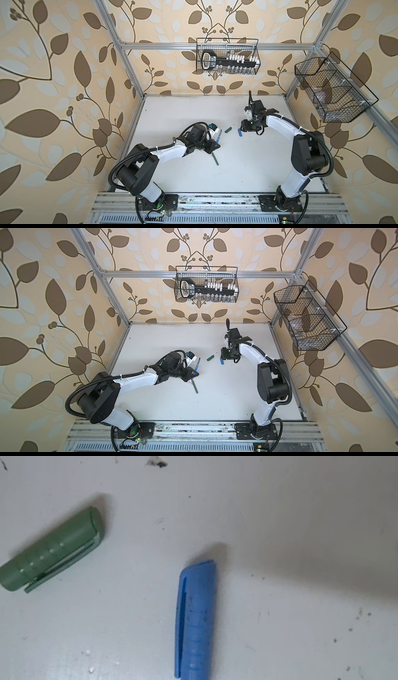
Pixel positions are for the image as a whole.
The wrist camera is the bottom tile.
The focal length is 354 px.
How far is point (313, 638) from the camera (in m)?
0.157
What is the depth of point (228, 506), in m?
0.157
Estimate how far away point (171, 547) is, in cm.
16.4
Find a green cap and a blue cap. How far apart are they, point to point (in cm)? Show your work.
Green cap: at (51, 549), depth ≈ 16.5 cm
Blue cap: at (195, 632), depth ≈ 15.6 cm
Difference across the image ≈ 7.6 cm
Depth difference = 16.5 - 15.6 = 0.9 cm
Straight-line distance = √(difference across the image² + depth difference²) = √(7.6² + 0.9²) = 7.7 cm
